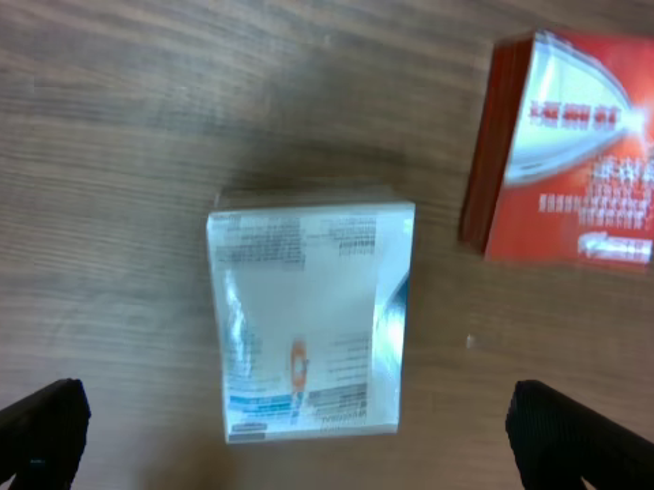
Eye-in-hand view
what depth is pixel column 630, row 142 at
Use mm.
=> 179 millimeters from the camera.
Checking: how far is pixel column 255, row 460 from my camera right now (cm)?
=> It's about 25.6 centimeters away.
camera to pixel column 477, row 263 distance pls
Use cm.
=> Maybe 22.4 centimeters.
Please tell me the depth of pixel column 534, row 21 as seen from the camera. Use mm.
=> Estimated at 187 millimeters.
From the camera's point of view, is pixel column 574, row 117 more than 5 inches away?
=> Yep.
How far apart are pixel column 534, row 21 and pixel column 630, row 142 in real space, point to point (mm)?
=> Roughly 62 millimeters in a straight line.
